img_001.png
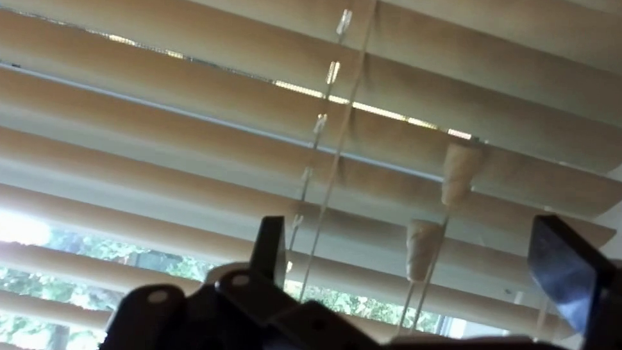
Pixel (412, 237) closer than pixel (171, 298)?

nope

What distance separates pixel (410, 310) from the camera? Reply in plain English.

I'd estimate 19.9 cm.

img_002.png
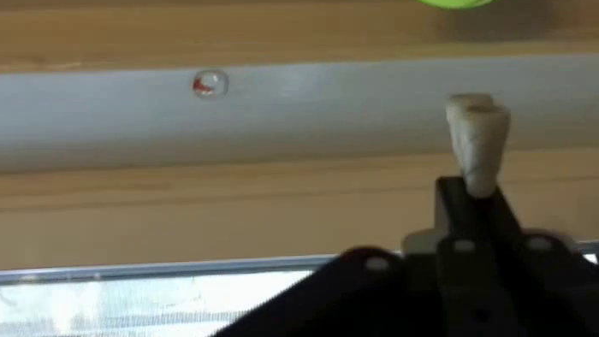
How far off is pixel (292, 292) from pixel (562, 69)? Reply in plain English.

roughly 24.0 cm

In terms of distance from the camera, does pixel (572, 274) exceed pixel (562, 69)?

nope

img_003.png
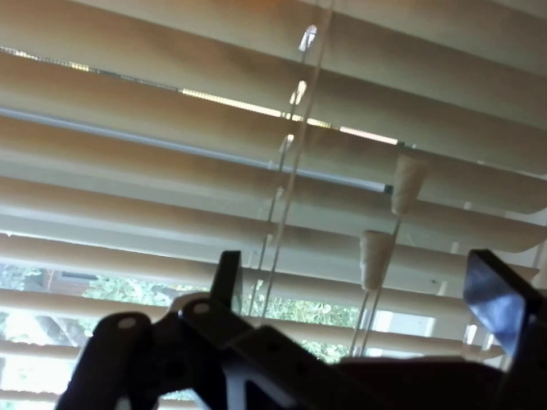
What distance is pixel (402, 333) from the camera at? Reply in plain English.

Approximately 20.3 cm.

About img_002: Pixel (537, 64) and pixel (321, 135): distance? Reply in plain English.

It comes to 11.8 cm.

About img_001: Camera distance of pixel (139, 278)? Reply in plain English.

Around 18.8 cm.

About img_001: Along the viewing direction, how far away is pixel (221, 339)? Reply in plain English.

I'd say 11.4 cm.

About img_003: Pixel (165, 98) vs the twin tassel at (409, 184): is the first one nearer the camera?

yep

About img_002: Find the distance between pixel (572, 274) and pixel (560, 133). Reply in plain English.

Roughly 25.0 cm.

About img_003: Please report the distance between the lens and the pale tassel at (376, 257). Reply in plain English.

Maybe 18.6 cm.

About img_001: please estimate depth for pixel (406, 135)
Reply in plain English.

That's 17.9 cm.

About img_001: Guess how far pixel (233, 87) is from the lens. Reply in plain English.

Somewhere near 17.4 cm.

